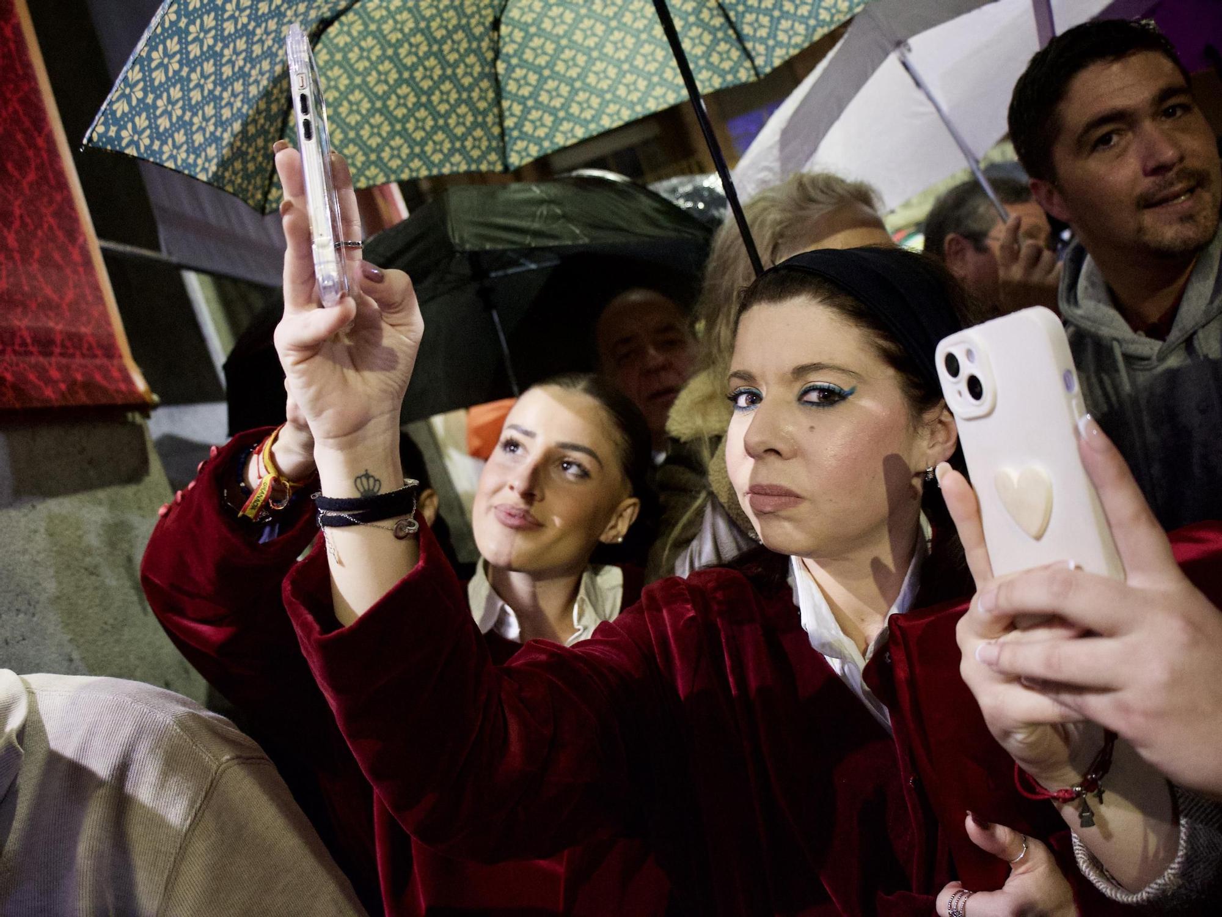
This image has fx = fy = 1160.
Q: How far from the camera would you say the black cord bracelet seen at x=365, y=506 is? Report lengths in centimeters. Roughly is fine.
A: 70 centimeters
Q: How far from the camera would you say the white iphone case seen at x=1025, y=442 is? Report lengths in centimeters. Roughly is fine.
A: 57 centimeters
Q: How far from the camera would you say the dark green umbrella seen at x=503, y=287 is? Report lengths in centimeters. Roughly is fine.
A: 171 centimeters
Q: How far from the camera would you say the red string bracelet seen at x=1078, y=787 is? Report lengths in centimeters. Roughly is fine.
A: 67 centimeters
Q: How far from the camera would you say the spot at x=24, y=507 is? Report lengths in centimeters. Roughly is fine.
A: 113 centimeters
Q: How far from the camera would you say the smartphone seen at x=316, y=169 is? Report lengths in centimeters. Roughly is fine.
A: 67 centimeters
